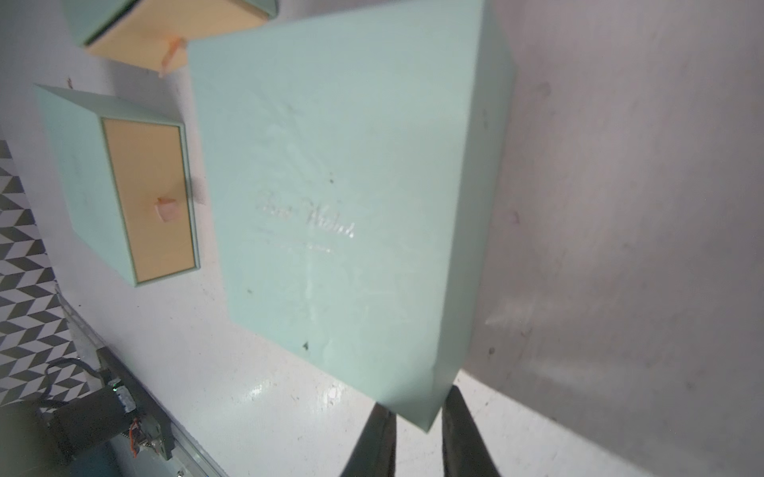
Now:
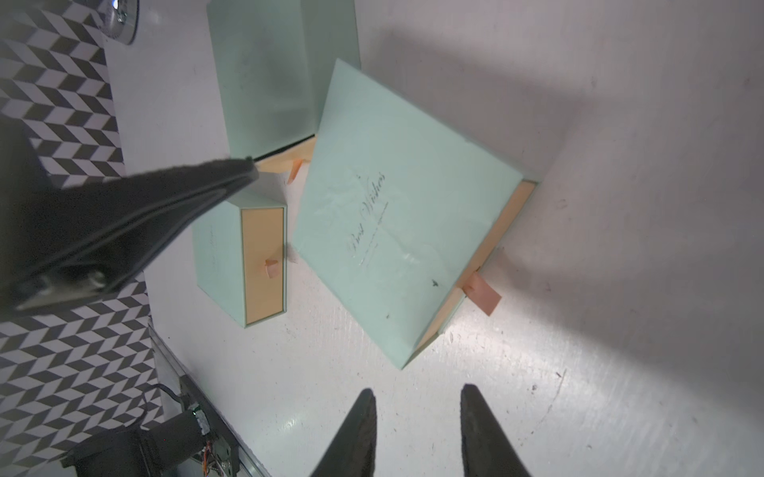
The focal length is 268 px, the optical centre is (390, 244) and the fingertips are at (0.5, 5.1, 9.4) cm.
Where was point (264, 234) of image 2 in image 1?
[151, 161]
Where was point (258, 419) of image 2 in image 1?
[187, 394]
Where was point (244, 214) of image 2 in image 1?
[107, 126]
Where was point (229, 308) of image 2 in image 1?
[112, 260]
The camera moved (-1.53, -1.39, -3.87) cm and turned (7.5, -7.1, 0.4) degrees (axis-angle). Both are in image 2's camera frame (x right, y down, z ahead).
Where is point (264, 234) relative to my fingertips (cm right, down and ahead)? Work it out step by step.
In image 1: (151, 161)
Lens distortion: small
Without the rotation = (151, 161) rotated by (-7.5, 7.1, -0.4) degrees = (210, 205)
Shift in x = 210 - 264 = -54 px
Pixels from centre = 210 - 390 = -180 px
Depth = (focal length * move right - pixels from centre * move ahead) / shift = (268 * (-1.53) - (-180) * (-3.87)) / (-54) = (-410.04 - 696.6) / (-54) = -1106.64 / (-54) = 20.5 cm
Right of the camera = (x - centre x) * depth / focal length = (264 - 390) * 20.5 / 268 = -9.6 cm
Down from the camera = (y - centre y) * depth / focal length = (234 - 244) * 20.5 / 268 = -0.8 cm
From the fingertips = (right, down, depth) - fingertips = (-9.6, -0.8, 20.5) - (0.5, 5.1, 9.4) = (-10.1, -5.9, 11.1) cm
Would closing now pinch that exact spot? no
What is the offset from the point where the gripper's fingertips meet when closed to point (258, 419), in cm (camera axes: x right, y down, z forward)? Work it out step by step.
In image 1: (187, 394)
Lens distortion: small
Without the rotation = (187, 394) rotated by (-7.5, 7.1, -0.4) degrees = (222, 430)
Shift in x = 222 - 258 = -36 px
Pixels from centre = 222 - 390 = -168 px
Depth = (focal length * move right - pixels from centre * move ahead) / shift = (268 * (-1.53) - (-168) * (-3.87)) / (-36) = (-410.04 - 650.16) / (-36) = -1060.2 / (-36) = 29.5 cm
Right of the camera ~ -14.5 cm
Down from the camera ~ 18.1 cm
From the fingertips = (right, down, depth) - fingertips = (-14.5, 18.1, 29.5) - (0.5, 5.1, 9.4) = (-15.0, 13.0, 20.1) cm
Would closing now pinch that exact spot? no
